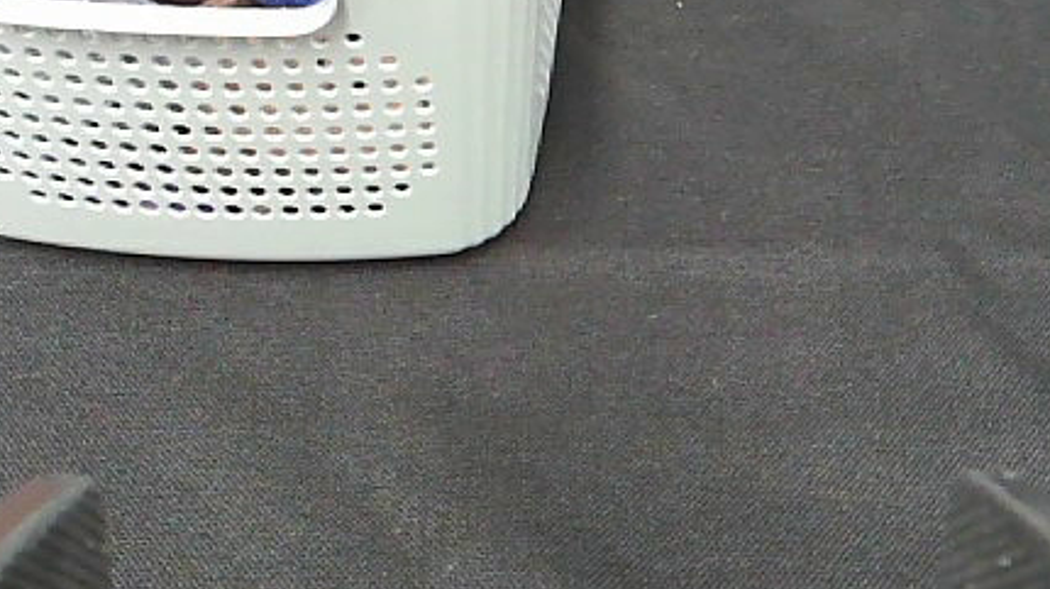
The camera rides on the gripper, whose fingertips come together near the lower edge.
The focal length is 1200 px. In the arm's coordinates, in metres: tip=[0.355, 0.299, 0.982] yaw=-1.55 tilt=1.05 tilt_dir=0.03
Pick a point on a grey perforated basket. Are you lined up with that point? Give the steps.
Grey perforated basket: at (238, 103)
Where the gripper would land if lowered vertically: below the picture
Error right in the picture: about -0.092 m
Error up in the picture: about 0.237 m
Picture right, in the arm's axes = (cos(yaw), sin(yaw)) = (cos(-1.55), sin(-1.55)) = (0.021, -1.000)
Picture up, in the arm's axes = (-sin(yaw), cos(yaw)) = (1.000, 0.021)
Move = error right * picture right + error up * picture up = -0.092 * (0.021, -1.000) + 0.237 * (1.000, 0.021) = (0.235, 0.097) m
New position = tip + move = (0.355, 0.299) + (0.235, 0.097) = (0.590, 0.396) m
Distance to move = sqrt(0.235^2 + 0.097^2) = 0.254 m
Lined up (within 0.02 m)? 0.254 >= 0.02, so no
